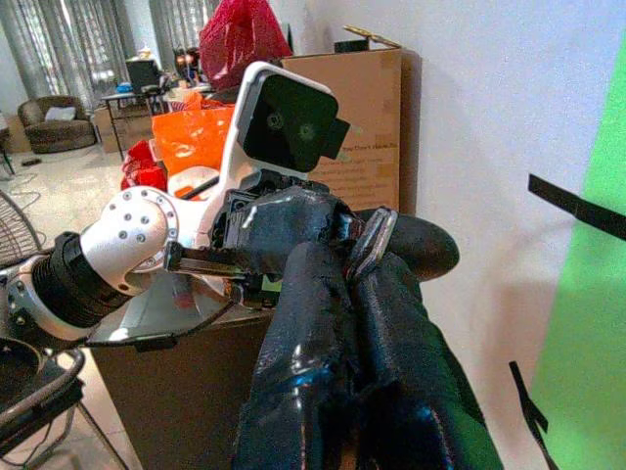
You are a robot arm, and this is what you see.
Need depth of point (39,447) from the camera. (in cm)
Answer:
around 112.1 cm
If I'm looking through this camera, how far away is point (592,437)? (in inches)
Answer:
around 13.7 in
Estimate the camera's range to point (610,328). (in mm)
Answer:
around 317 mm
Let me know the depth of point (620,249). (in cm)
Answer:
around 30.0 cm
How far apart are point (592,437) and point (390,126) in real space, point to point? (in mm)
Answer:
around 457 mm
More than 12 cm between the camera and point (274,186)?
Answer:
yes
